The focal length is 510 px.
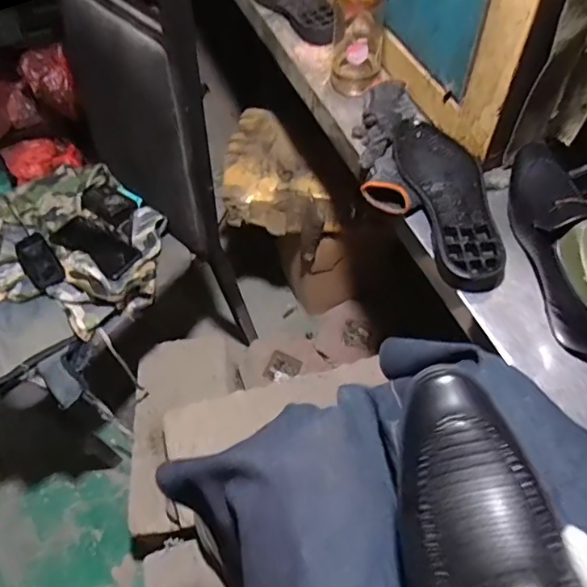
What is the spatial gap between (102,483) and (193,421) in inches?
15.58

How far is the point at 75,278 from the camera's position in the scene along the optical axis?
2.947 feet

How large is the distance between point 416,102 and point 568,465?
563 millimetres

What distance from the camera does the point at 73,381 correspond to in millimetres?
842

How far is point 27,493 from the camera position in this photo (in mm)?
1218

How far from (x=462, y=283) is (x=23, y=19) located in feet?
3.695

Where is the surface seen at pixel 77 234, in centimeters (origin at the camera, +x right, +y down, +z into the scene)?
(-67.1, -18.3, 158.5)

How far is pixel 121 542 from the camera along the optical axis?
3.679 ft

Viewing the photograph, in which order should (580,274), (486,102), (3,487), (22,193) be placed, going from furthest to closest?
(3,487) > (22,193) > (486,102) > (580,274)

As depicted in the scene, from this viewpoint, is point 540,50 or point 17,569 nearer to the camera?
point 540,50

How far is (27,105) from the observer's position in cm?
129.4

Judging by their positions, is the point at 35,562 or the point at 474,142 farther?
the point at 35,562

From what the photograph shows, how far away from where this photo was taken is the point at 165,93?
0.754 m

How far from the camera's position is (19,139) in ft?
4.406

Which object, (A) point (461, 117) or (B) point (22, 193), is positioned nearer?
(A) point (461, 117)

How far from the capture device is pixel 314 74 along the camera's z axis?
2.748 ft

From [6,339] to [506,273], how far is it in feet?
2.503

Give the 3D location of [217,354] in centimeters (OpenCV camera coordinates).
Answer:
(-16.5, 13.3, 111.8)

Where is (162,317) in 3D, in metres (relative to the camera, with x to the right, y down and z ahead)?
(-0.356, 0.066, 1.394)

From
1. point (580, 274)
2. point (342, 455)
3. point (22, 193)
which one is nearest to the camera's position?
point (342, 455)

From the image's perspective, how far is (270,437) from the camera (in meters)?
0.410

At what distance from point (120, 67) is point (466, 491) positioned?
0.768 metres

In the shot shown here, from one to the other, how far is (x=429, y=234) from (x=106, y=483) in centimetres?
96.2
